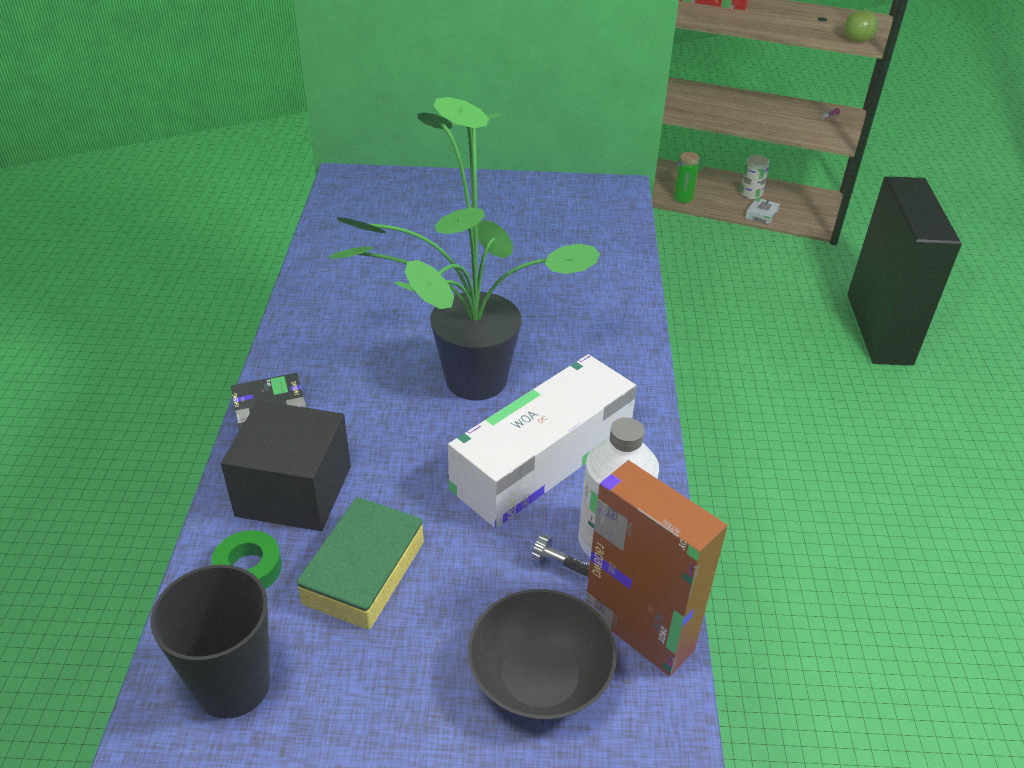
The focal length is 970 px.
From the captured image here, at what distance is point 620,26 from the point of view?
134.1cm

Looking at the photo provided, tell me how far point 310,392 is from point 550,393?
0.944ft

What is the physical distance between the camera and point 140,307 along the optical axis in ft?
7.972

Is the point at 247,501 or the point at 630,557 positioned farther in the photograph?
the point at 247,501

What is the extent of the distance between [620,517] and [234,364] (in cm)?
167.7

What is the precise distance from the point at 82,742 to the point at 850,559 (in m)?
1.414

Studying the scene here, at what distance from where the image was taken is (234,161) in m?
2.989

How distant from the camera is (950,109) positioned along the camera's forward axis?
3365 millimetres

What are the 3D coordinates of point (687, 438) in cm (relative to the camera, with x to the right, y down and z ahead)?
(38.6, 12.0, 212.2)

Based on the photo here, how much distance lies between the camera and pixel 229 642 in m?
0.836

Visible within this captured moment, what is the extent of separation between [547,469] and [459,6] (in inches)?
28.03

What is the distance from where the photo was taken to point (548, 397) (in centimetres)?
100.6

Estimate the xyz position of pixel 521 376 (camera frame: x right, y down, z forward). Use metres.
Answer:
(0.011, -0.009, 1.135)

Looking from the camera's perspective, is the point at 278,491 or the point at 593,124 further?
the point at 593,124

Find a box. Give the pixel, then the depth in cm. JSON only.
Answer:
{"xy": [652, 565], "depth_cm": 77.9}

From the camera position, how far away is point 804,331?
95.05 inches

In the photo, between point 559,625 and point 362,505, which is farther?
point 362,505

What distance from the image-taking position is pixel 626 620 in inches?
33.37
